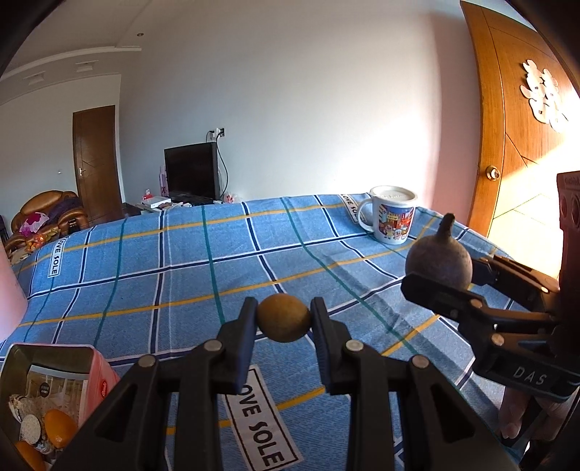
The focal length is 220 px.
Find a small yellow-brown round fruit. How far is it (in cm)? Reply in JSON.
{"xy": [282, 316], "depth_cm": 10.4}
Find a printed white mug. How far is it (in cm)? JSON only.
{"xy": [393, 203], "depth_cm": 34.8}
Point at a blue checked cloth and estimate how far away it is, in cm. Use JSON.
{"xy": [156, 283], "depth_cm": 26.9}
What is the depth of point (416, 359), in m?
0.06
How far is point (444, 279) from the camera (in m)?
0.10
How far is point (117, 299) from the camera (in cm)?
23.1
